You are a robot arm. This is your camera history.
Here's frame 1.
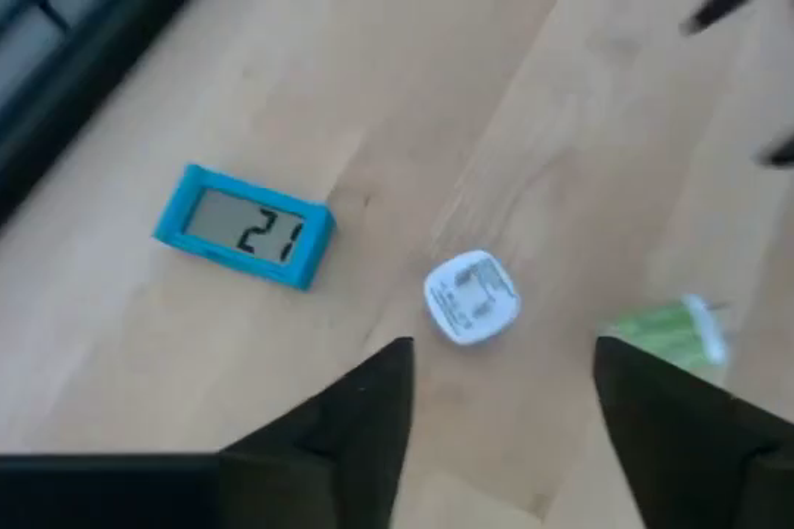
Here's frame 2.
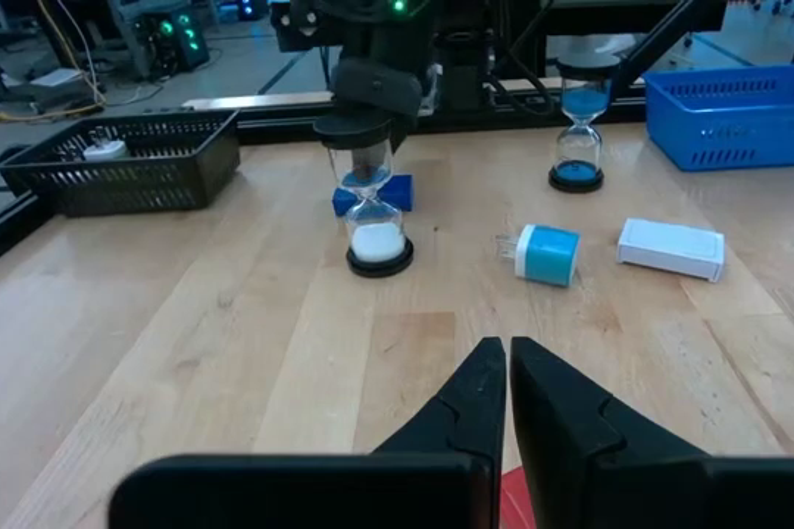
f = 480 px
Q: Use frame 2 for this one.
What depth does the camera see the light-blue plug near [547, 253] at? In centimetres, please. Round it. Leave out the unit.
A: 28
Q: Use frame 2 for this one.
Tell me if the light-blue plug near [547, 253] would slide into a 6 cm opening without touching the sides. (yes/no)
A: yes
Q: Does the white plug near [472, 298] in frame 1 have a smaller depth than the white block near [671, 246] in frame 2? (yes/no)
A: yes
